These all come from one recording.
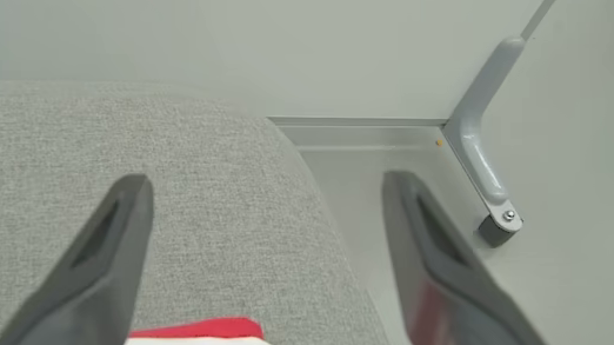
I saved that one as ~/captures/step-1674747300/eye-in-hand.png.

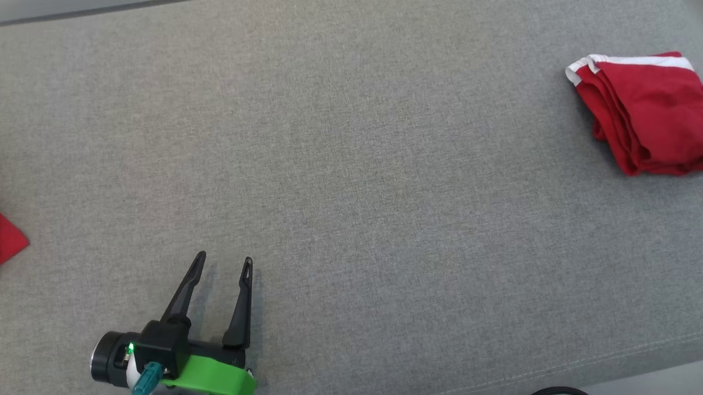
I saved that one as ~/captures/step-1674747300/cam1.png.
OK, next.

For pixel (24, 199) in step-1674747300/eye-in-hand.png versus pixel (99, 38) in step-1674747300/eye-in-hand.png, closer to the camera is pixel (24, 199) in step-1674747300/eye-in-hand.png.
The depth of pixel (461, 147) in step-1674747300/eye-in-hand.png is 93.6 cm.
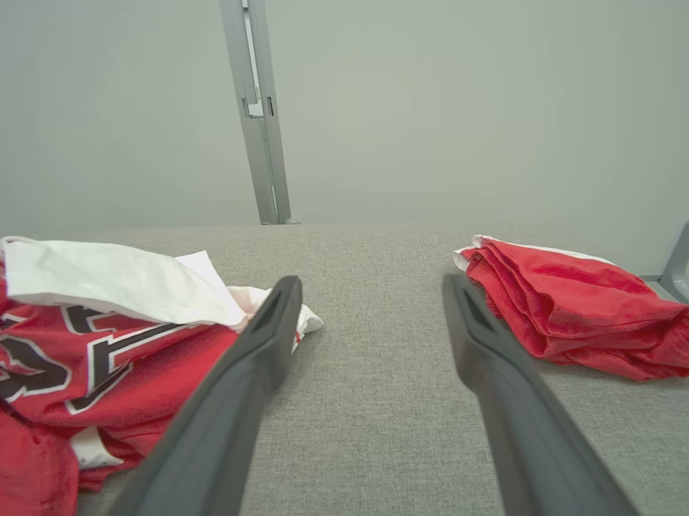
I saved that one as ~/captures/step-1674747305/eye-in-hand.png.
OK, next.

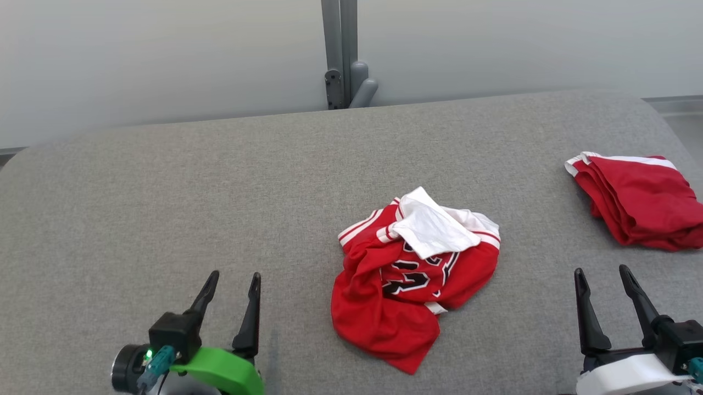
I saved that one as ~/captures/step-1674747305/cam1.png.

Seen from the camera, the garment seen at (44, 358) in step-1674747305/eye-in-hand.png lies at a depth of 17.6 cm.
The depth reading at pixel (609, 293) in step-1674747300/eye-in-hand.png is 85.9 cm.
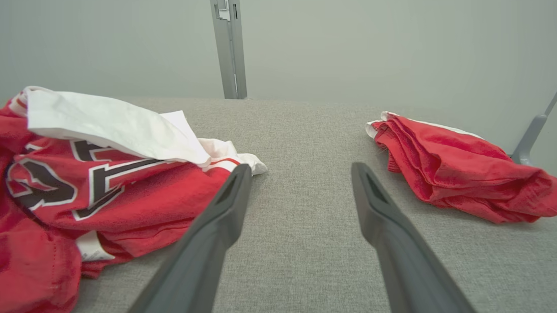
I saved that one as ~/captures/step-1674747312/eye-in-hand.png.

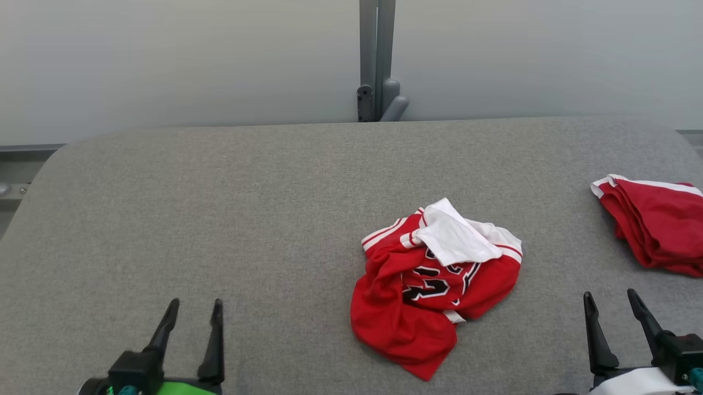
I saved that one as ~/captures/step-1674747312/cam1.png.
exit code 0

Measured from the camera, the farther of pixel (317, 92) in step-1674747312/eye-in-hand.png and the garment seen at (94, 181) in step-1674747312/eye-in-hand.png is pixel (317, 92) in step-1674747312/eye-in-hand.png.
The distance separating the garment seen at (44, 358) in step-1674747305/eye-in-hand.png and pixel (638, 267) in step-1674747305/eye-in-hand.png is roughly 112.6 cm.
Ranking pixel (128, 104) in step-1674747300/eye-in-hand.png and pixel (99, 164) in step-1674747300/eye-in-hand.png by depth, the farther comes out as pixel (128, 104) in step-1674747300/eye-in-hand.png.
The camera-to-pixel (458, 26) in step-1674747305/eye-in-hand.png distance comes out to 62.4 cm.
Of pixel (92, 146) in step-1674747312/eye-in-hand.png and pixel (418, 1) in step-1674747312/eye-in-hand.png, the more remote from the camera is pixel (418, 1) in step-1674747312/eye-in-hand.png.
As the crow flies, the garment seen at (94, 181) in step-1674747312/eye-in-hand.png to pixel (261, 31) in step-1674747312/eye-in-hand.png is 64.1 cm.
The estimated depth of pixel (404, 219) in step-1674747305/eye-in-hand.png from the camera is 82.1 cm.
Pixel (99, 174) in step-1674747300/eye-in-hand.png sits 30.7 cm from the camera.
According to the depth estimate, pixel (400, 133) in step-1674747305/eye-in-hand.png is 72.6 cm from the camera.
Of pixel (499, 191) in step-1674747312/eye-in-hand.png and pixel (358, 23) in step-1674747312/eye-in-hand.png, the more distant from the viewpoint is pixel (358, 23) in step-1674747312/eye-in-hand.png.
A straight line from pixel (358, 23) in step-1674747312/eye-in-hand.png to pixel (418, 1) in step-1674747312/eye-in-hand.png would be 15.8 cm long.
